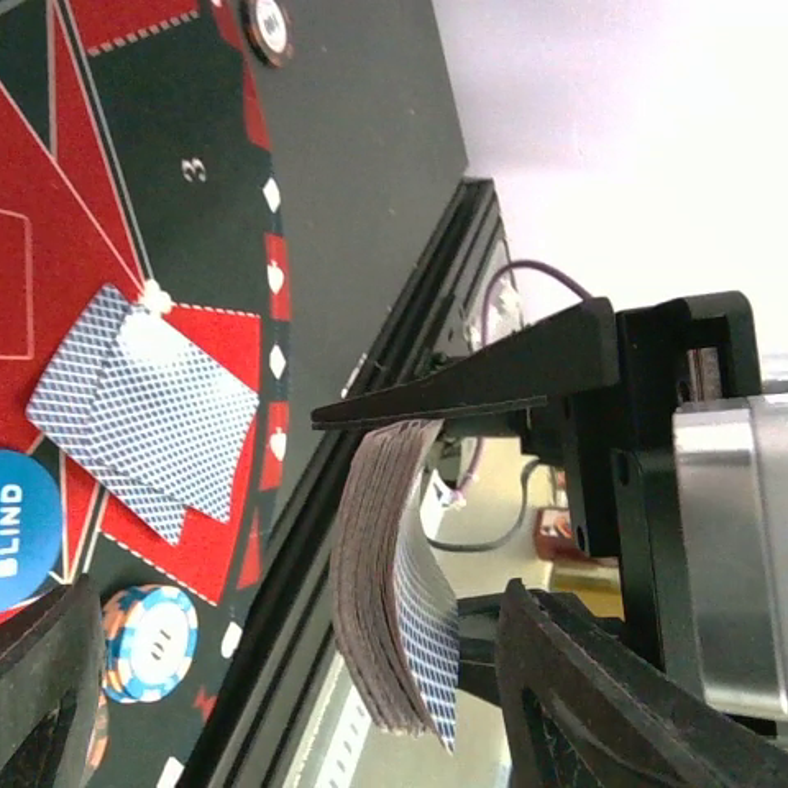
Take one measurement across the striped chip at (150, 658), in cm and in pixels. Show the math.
Actual size ≈ 4.1 cm
Edges: (150, 585), (150, 703)
Size in the image = 703 − 585 = 118 px
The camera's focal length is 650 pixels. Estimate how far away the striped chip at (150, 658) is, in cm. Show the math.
Depth = focal length × actual size / size in the image = 650 × 4.1 / 118 = 22.6 cm
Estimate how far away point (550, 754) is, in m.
0.079
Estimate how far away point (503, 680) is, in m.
0.093
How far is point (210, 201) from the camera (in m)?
0.283
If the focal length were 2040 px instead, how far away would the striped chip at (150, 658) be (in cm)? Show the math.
Depth = focal length × actual size / size in the image = 2040 × 4.1 / 118 = 70.9 cm
